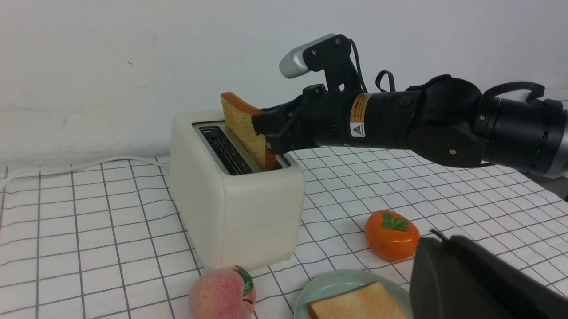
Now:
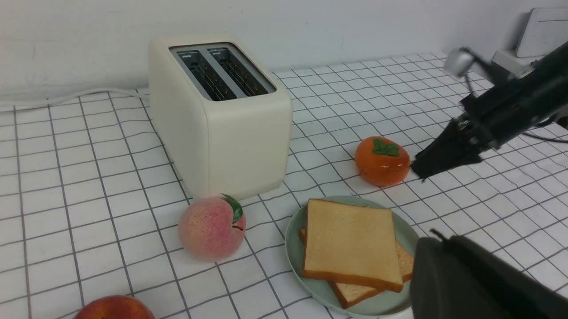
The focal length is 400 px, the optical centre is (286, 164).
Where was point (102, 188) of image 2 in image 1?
[116, 255]
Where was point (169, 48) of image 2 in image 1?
[192, 124]
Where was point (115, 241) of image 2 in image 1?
[126, 309]
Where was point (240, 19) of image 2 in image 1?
[257, 96]
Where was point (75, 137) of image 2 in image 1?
[94, 203]
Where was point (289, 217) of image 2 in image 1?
[298, 291]
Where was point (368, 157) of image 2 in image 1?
[378, 231]
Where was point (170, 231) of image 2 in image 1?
[180, 302]
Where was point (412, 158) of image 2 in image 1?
[421, 233]
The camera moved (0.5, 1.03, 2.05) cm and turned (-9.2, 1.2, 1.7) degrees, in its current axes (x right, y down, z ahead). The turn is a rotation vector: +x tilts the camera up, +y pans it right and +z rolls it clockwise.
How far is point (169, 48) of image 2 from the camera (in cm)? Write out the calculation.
In image 1: (192, 124)
Lens distortion: small
With the camera's turn undone = (192, 124) rotated by (9.2, -1.2, -1.7) degrees = (178, 60)
Parallax in y = 60 - 48 = 12 px
Pixels from centre = 60 - 164 = -104 px
Depth = (focal length * move down - pixels from centre * move ahead) / parallax = (400 * 1.03 - (-104) * 2.05) / 12 = (412 - (-213.2)) / 12 = 625.2 / 12 = 52.1 cm
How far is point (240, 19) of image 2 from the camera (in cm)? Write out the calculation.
In image 1: (257, 96)
Lens distortion: small
With the camera's turn undone = (257, 96) rotated by (9.2, -1.2, -1.7) degrees = (244, 28)
Parallax in y = 28 - 19 = 9 px, too small to triangulate
Depth: about 77.1 cm
